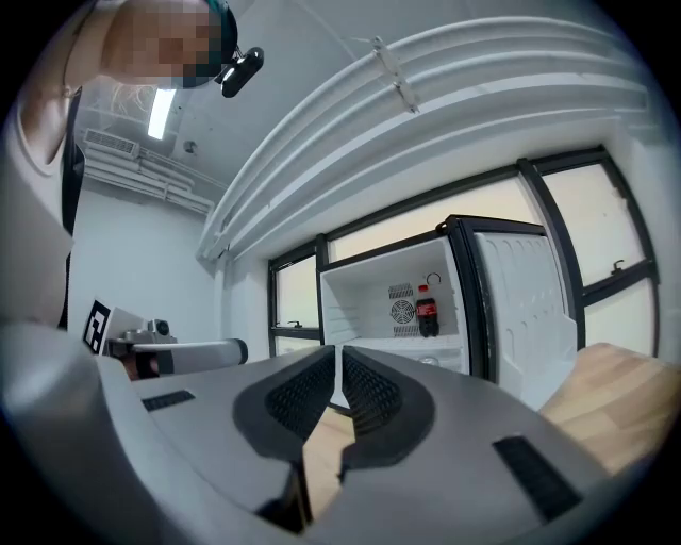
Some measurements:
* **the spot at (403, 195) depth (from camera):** 39.7 inches
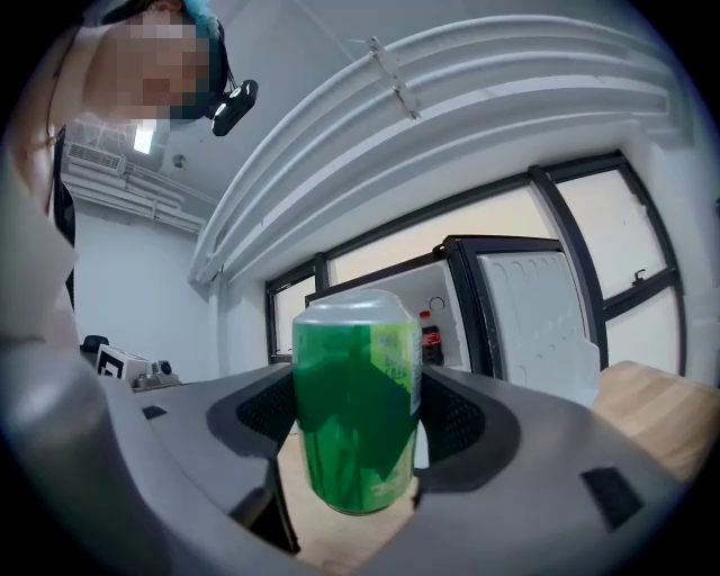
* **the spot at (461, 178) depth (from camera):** 30.2 inches
